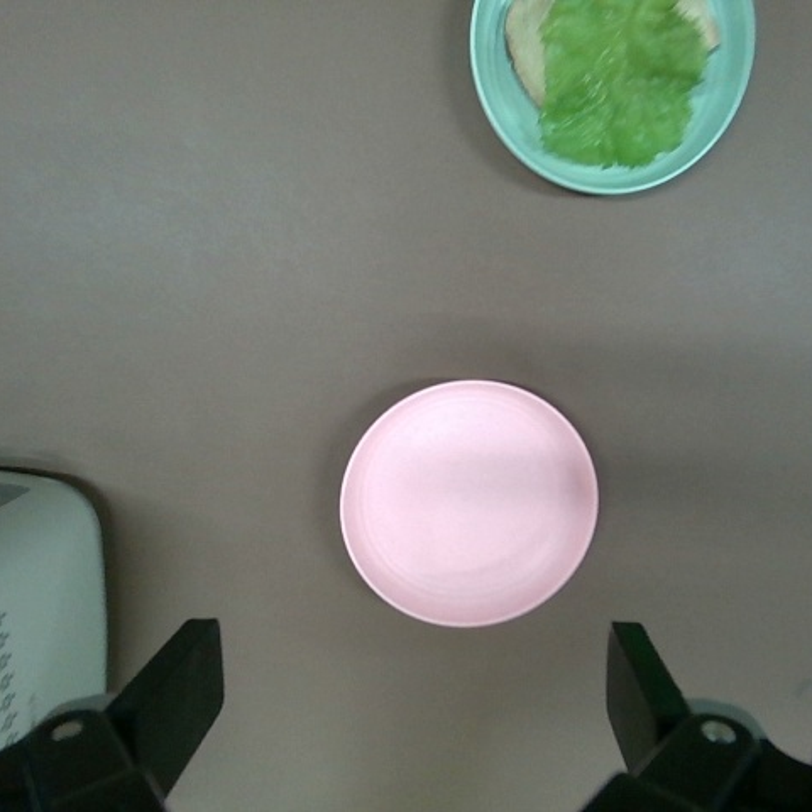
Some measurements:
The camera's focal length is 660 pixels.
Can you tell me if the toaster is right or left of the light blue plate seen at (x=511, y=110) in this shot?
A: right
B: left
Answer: B
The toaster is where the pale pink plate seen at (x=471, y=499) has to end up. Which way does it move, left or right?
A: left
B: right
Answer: A
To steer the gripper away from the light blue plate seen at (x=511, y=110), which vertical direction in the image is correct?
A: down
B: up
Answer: A
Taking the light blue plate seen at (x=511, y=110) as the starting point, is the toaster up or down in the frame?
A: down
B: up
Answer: A
